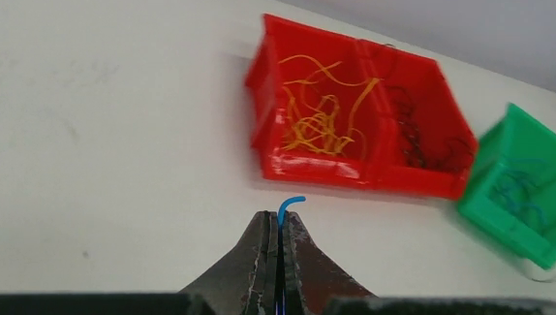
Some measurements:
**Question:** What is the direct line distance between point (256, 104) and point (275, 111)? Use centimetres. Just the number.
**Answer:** 9.5

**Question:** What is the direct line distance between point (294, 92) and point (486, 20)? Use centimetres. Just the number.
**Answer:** 41.3

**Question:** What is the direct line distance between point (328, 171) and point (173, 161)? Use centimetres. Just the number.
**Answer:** 14.8

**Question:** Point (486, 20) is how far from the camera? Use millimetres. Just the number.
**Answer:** 702

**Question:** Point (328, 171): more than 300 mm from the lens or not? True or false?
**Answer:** True

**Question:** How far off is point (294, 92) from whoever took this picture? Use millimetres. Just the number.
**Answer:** 506

